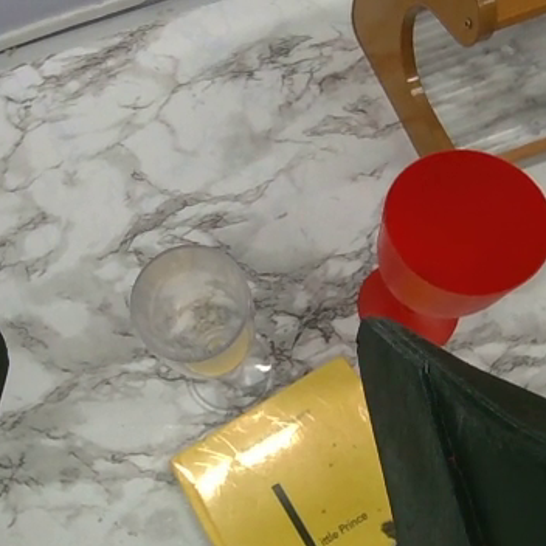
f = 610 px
For the yellow book versus the red plastic wine goblet, the item nearer the tool tip is the red plastic wine goblet.
